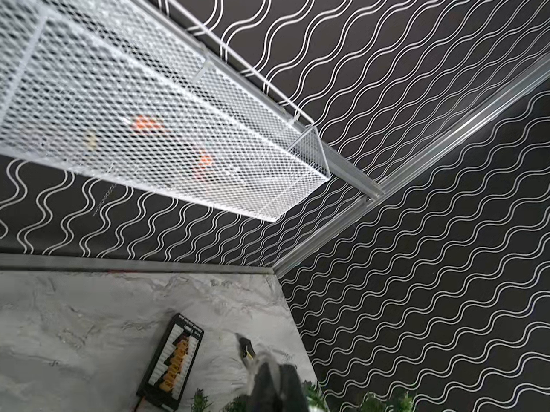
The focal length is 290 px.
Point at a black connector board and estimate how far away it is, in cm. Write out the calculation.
Location: (166, 375)
Edges: (154, 353), (190, 369)
Apparent span = √((190 - 154)² + (369 - 353)²) = 39 px
True span ≈ 6.9 cm
Depth = focal length · true span / apparent span = 290 · 6.9 / 39 = 51.3 cm
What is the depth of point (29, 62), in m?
0.153
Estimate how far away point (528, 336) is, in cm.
58.2
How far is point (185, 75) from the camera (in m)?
0.291
